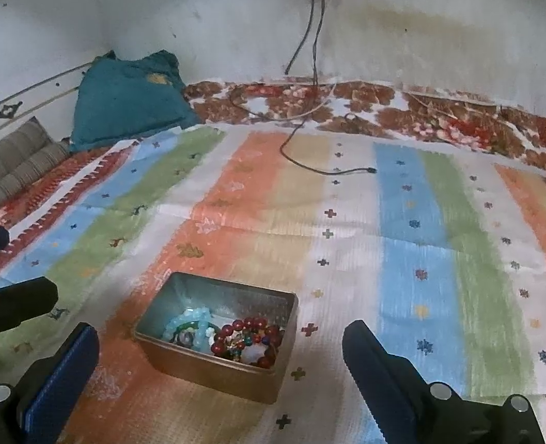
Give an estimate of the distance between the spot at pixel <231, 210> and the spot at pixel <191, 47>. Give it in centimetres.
90.1 centimetres.

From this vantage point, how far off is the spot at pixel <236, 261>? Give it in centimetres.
43.5 centimetres.

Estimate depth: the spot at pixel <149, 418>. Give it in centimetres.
24.3 centimetres.

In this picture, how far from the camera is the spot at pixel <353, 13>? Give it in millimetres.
873 millimetres.

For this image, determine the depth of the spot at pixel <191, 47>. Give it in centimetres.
108.7 centimetres.

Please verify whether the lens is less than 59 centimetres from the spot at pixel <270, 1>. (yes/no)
No.

